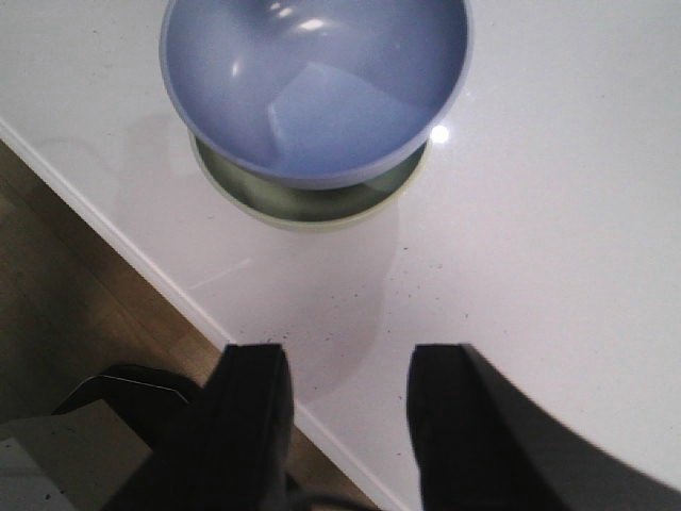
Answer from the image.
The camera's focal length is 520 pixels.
Q1. How much distance separates the camera from pixel <356, 103>?
A1. Close to 31.9cm.

Q2. what is distance of pixel <674, 188> to the camera
A2. Estimated at 34.5cm.

Q3. Find the depth of pixel <427, 78>.
A3. It's 28.4cm away.

Q4. If I'm looking through this camera, how far away is pixel <586, 52>?
A4. Roughly 38.2cm.

